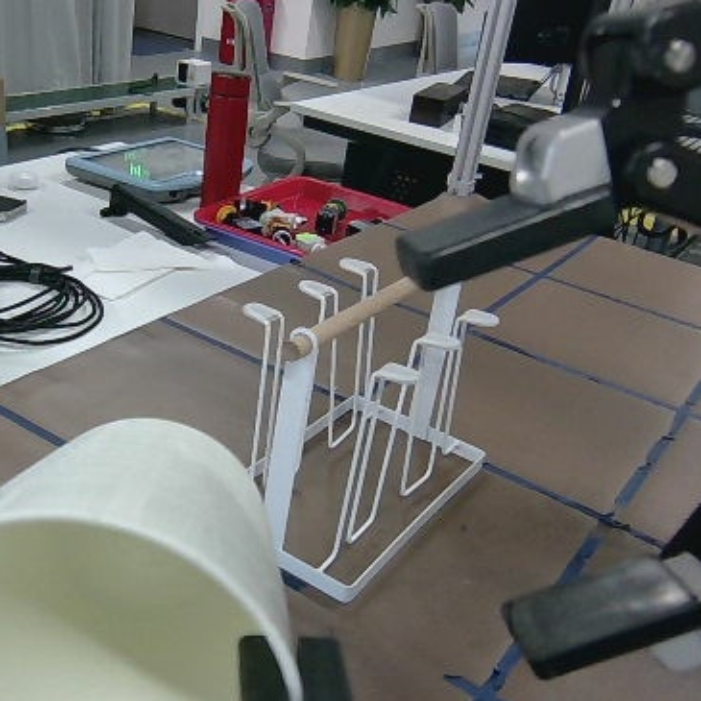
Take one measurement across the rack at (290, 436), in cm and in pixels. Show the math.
True size ≈ 23.8 cm
Edge pixels: (368, 264), (382, 568)
Size in pixels = √((382 − 368)² + (568 − 264)²) = 304 px
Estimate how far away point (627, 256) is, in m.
1.274
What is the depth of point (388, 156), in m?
2.152
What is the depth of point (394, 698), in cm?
53.6
